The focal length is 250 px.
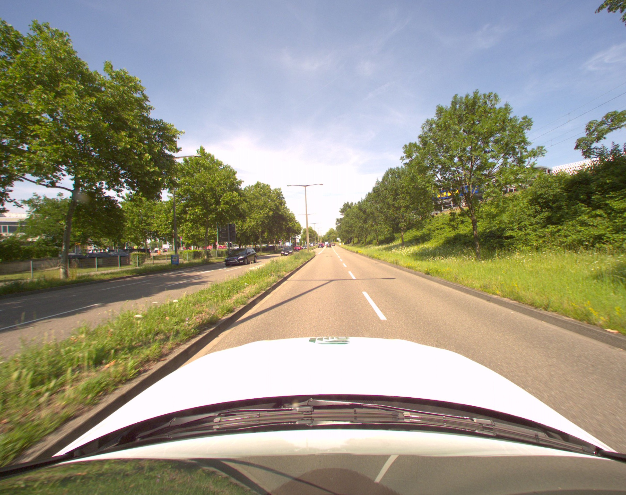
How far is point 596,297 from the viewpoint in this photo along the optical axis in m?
4.32

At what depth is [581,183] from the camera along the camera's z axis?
14.0 m

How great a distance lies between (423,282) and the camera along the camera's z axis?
947cm

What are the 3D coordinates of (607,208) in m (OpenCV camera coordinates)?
(14.71, -1.91, 11.63)

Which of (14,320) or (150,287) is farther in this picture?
(150,287)

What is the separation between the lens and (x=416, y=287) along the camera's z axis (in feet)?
27.7

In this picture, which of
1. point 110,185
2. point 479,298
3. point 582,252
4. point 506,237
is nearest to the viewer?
point 479,298

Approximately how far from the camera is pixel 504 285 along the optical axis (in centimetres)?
652

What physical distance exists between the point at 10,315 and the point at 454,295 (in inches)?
486

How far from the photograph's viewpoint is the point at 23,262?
34.1 m

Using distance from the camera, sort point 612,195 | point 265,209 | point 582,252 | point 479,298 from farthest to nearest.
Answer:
point 265,209 → point 612,195 → point 582,252 → point 479,298

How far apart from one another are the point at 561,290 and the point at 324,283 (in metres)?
6.81

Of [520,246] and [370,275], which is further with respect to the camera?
[520,246]

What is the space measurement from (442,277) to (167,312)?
355 inches

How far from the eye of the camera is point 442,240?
72.5ft

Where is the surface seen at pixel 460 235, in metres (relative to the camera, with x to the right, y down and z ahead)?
(12.24, -0.95, 19.95)

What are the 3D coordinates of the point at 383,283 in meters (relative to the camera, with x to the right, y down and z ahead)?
(2.70, 1.36, 9.44)

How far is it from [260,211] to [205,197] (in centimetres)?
2378

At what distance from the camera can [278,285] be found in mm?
9407

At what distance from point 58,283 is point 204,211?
1537 centimetres

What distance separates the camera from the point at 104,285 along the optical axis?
1371 cm

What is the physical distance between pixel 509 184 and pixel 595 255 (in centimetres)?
444

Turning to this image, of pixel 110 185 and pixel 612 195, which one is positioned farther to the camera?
pixel 110 185
